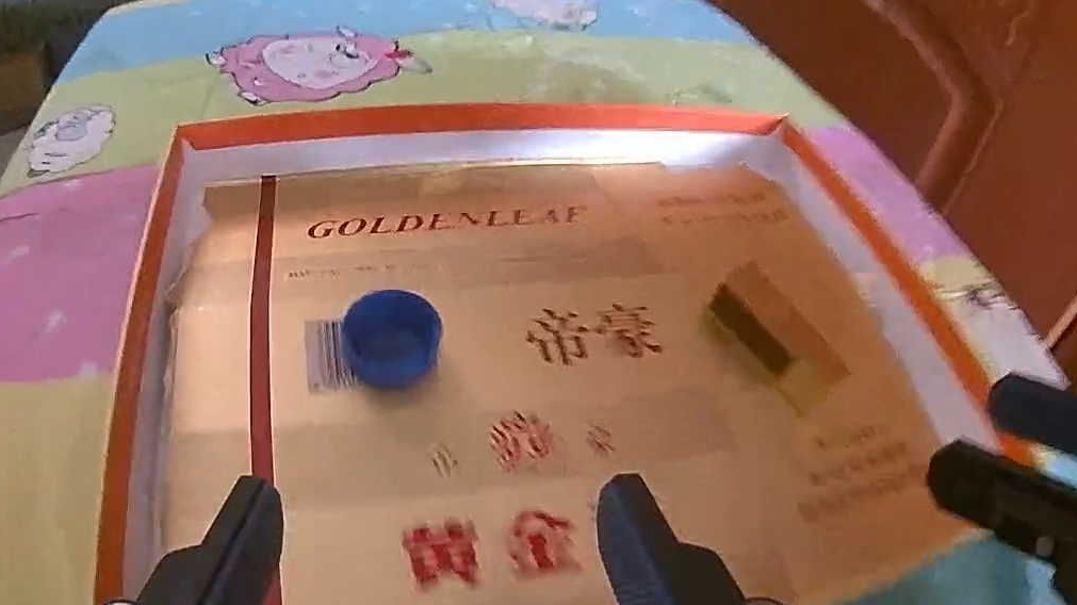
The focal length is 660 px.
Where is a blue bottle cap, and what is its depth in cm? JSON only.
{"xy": [393, 339], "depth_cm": 20.1}
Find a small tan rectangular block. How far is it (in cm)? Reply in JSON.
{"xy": [777, 339], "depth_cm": 20.9}
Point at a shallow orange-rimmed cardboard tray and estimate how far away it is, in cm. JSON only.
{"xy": [137, 321], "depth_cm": 18.8}
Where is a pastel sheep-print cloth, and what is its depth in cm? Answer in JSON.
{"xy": [303, 65], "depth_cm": 37.0}
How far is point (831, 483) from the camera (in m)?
0.191
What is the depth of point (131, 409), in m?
0.171
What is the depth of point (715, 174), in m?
0.304
